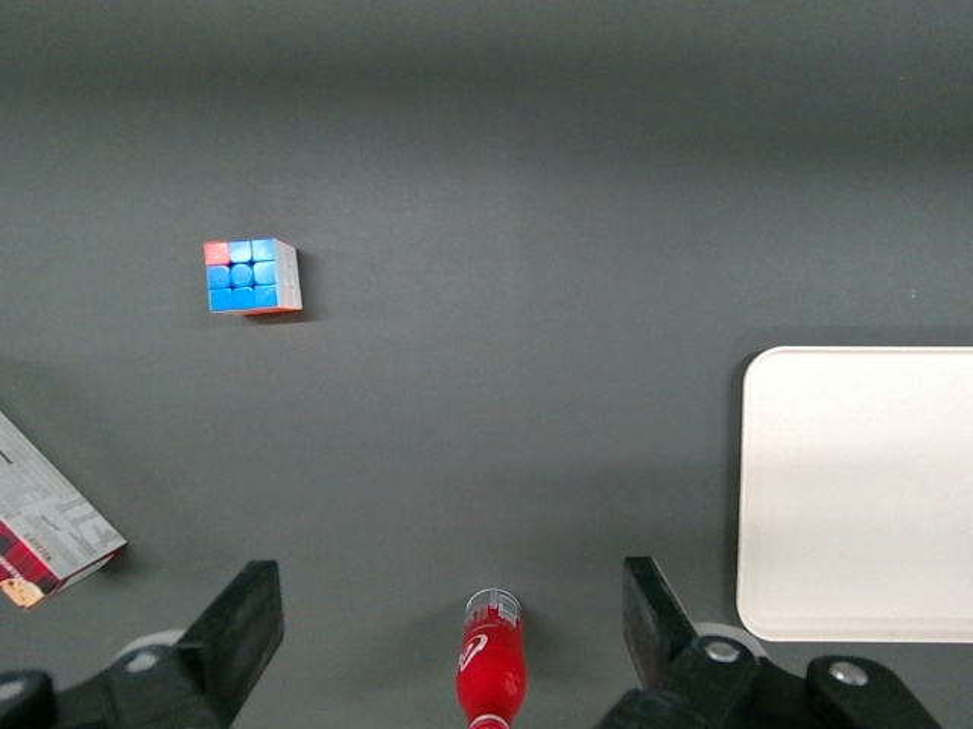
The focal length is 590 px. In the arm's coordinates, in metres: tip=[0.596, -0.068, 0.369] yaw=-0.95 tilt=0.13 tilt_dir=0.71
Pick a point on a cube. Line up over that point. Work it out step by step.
Cube: pixel (251, 274)
Spot straight below the gripper: (480, 416)
Error right in the picture ≈ -0.178 m
Error up in the picture ≈ 0.121 m
Picture right, in the arm's axes = (cos(yaw), sin(yaw)) = (cos(-0.95), sin(-0.95)) = (0.582, -0.813)
Picture up, in the arm's axes = (-sin(yaw), cos(yaw)) = (0.813, 0.582)
Move = error right × picture right + error up × picture up = -0.178 × (0.582, -0.813) + 0.121 × (0.813, 0.582) = (-0.005, 0.215) m
Goal = tip + move = (0.596, -0.068) + (-0.005, 0.215) = (0.591, 0.147) m
Distance to move = √((-0.005)² + 0.215²) = 0.215 m
Lined up already (within 0.02 m)? 0.215 ≥ 0.02, so no
